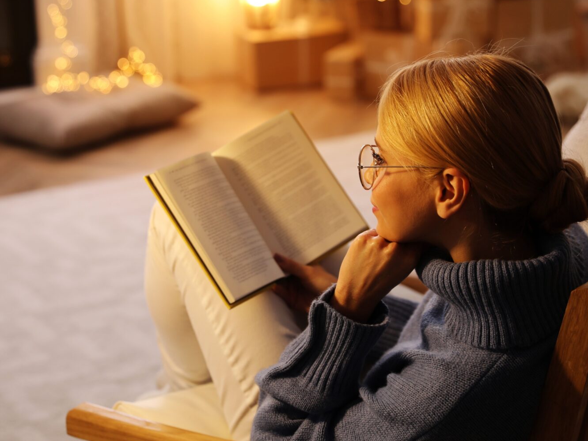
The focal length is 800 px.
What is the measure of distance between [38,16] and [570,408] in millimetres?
3788

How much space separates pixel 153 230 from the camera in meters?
1.32

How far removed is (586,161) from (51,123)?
267 centimetres

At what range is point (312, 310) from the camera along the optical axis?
3.15ft

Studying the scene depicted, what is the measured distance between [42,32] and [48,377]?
8.65 feet

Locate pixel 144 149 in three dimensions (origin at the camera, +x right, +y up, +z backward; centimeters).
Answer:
(-68, 32, -357)

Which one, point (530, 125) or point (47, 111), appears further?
point (47, 111)

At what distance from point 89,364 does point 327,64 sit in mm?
2693

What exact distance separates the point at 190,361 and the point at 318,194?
0.37 meters

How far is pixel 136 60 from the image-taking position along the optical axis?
4541 mm

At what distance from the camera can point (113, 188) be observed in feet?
10.1

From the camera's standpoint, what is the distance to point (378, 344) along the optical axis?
4.14ft

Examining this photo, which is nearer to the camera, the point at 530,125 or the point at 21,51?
the point at 530,125

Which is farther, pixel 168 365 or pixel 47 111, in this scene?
pixel 47 111

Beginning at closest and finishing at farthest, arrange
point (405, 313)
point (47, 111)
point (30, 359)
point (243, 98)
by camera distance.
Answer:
point (405, 313) → point (30, 359) → point (47, 111) → point (243, 98)

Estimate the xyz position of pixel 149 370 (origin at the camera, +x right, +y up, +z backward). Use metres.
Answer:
(-0.36, -0.38, -1.98)

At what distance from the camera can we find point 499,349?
0.88 metres

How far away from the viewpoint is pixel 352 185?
3.12 meters

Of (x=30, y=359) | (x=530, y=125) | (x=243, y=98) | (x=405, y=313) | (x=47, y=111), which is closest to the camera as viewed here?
(x=530, y=125)

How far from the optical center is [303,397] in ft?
3.17

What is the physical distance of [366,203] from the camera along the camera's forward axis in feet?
9.60

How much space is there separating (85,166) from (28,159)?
293 millimetres

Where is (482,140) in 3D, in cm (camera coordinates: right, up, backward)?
(20, 8, -85)
